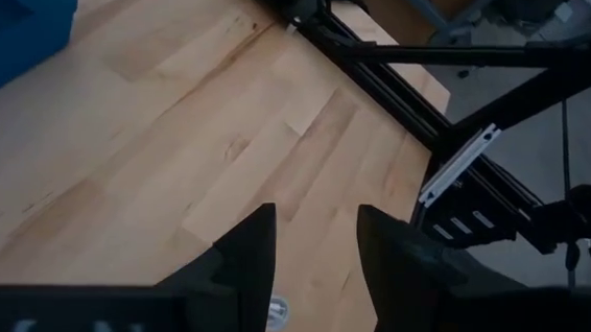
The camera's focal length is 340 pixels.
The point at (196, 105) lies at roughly 40 cm from the camera.
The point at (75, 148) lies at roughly 32 cm from the camera.
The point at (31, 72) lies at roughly 32 cm from the camera.
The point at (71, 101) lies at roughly 33 cm from the camera.
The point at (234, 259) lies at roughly 7 cm from the camera.
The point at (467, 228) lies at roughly 68 cm from the camera.
